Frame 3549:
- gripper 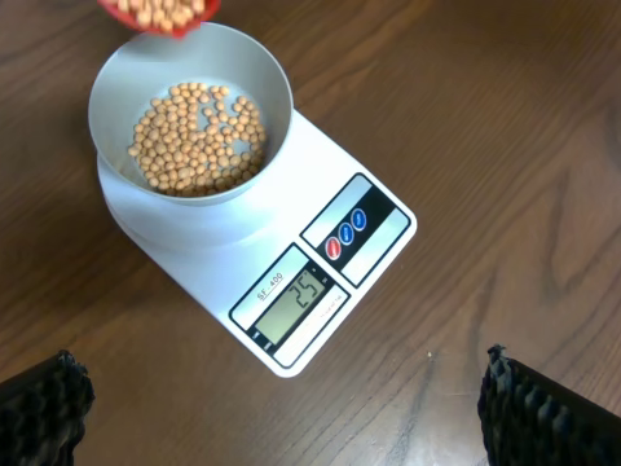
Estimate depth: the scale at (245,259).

285 mm.

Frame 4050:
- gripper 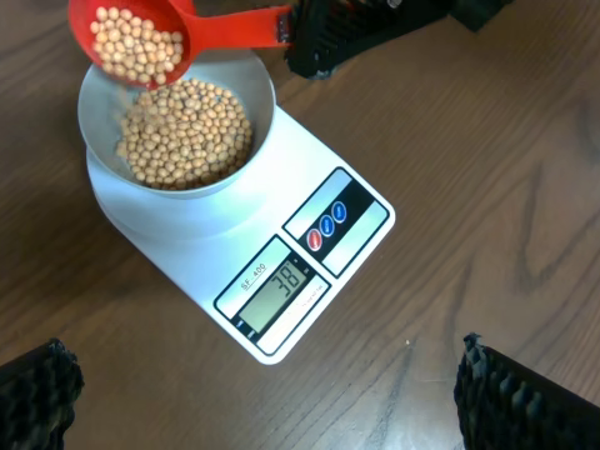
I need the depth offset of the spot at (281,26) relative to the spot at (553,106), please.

-182 mm.

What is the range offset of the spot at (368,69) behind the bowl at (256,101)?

91 mm.

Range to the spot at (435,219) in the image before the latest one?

336 mm.

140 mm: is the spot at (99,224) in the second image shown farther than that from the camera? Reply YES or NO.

YES.

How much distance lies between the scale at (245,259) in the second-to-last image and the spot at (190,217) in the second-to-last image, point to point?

46 mm.

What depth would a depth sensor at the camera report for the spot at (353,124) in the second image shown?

352 mm.

